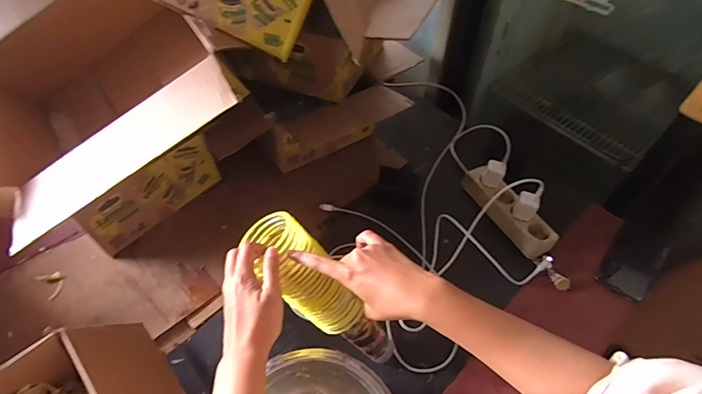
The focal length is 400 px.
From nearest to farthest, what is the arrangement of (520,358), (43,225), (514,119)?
(520,358), (43,225), (514,119)

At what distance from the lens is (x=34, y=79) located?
0.660m

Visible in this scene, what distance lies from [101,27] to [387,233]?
596 millimetres

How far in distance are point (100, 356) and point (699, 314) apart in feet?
3.420

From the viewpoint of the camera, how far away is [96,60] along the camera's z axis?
675mm

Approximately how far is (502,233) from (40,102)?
0.849 m

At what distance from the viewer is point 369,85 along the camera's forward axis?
81.9 centimetres

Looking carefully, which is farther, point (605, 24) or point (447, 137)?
point (605, 24)

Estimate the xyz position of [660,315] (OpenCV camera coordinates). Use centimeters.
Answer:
(64.2, 24.5, 82.6)

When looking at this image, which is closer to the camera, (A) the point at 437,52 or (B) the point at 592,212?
(B) the point at 592,212

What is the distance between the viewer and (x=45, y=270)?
67.9 cm

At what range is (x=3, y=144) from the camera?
0.579m

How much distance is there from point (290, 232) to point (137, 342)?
290 millimetres

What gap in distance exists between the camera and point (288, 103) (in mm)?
801

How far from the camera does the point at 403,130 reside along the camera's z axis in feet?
2.981

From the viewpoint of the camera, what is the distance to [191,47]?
683 mm

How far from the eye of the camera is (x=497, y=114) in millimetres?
1103

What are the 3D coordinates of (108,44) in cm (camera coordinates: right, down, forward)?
(-40.6, -25.6, 66.7)

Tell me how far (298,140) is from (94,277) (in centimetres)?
43.3

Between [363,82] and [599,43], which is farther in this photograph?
[599,43]

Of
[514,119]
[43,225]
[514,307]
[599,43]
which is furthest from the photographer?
[599,43]

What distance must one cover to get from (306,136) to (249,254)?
435 millimetres

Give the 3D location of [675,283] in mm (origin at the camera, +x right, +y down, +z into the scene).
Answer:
(649, 172, 797)
